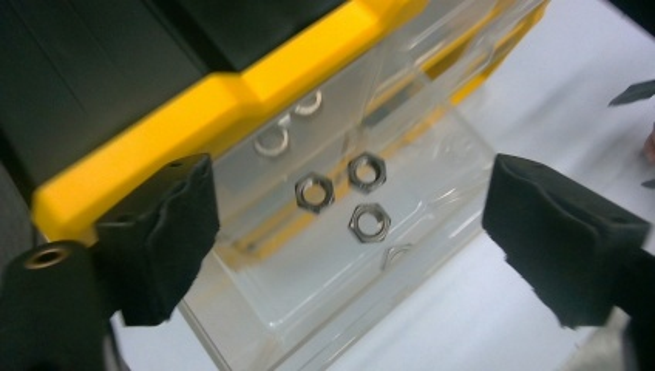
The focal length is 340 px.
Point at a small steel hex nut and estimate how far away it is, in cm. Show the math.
Pixel: (366, 209)
Edge pixels: (349, 223), (390, 223)
Size in the image = 390 - 349 = 41 px
Physical size ≈ 5.0 cm
Distance from the camera = focal length * physical size / size in the image = 340 * 5.0 / 41 = 41.5 cm
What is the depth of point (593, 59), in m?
0.49
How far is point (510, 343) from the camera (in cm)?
38.4
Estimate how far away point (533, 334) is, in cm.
38.7
